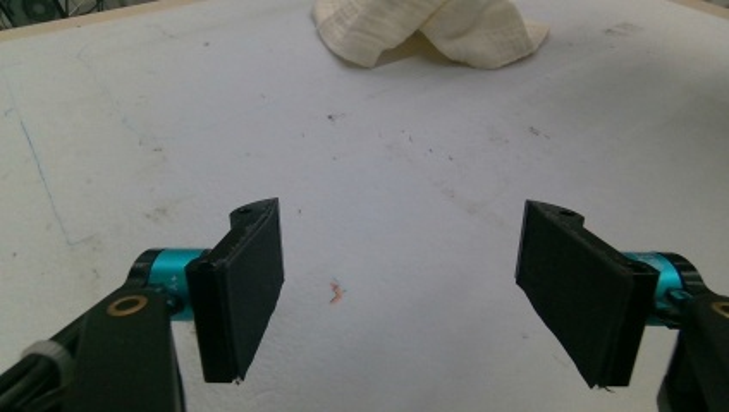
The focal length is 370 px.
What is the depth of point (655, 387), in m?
0.158
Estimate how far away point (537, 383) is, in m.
0.156
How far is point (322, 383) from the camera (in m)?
0.151
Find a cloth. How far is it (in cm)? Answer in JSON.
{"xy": [430, 30], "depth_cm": 31.3}
